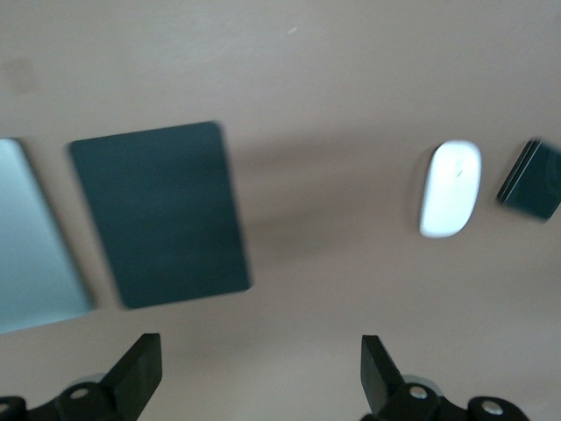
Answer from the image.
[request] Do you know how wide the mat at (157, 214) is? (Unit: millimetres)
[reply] Roughly 156 mm.
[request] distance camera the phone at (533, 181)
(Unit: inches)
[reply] Around 16.1 in.
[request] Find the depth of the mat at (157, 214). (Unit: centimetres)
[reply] I'd say 38.2 cm.
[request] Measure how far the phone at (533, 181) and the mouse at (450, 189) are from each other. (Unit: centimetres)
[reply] approx 11.1 cm
